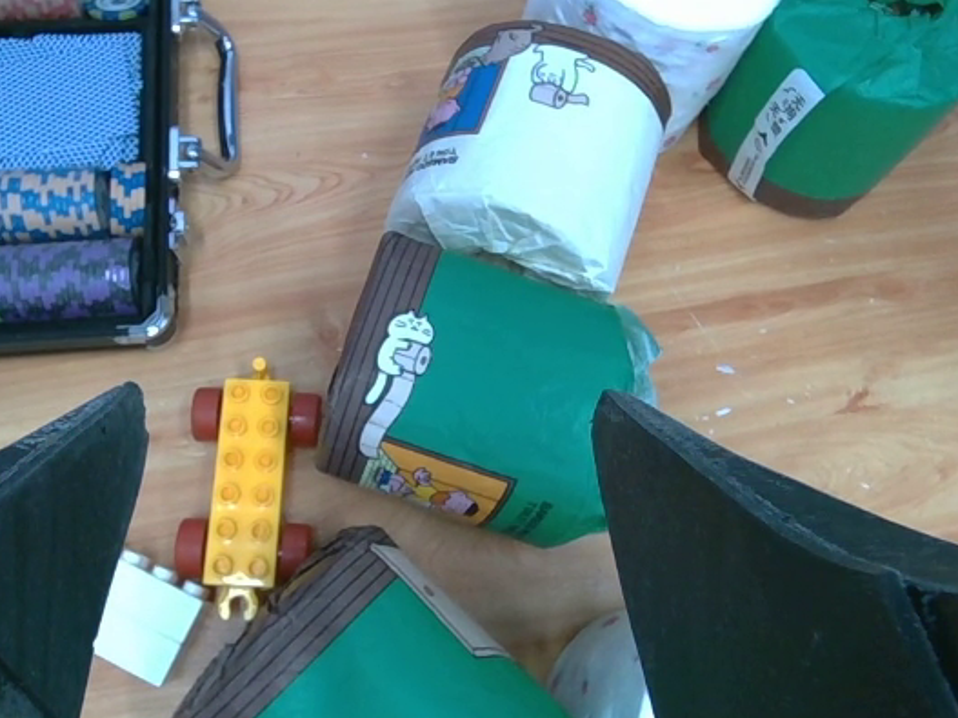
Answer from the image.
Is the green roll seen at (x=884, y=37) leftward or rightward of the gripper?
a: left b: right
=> b
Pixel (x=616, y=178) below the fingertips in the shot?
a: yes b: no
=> b
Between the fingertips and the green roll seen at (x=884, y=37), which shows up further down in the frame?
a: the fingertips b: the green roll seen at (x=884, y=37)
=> a
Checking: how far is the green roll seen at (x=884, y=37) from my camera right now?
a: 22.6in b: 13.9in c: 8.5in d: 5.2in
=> b
